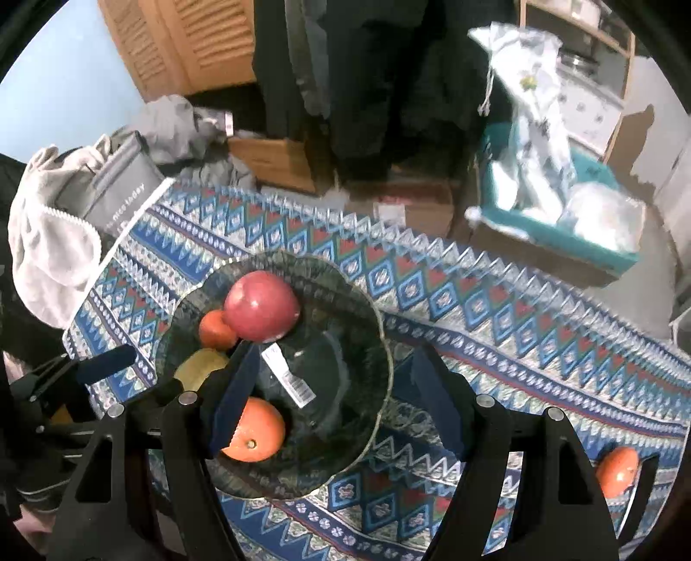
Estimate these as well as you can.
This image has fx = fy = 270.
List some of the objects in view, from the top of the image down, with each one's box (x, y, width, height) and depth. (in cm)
1. cardboard box: [344, 179, 110, 60]; 58.8 cm
2. dark glass bowl: [155, 251, 238, 248]; 25.7 cm
3. red apple: [224, 271, 76, 72]; 23.2 cm
4. orange fruit: [199, 309, 39, 42]; 25.1 cm
5. orange fruit: [222, 397, 63, 65]; 18.4 cm

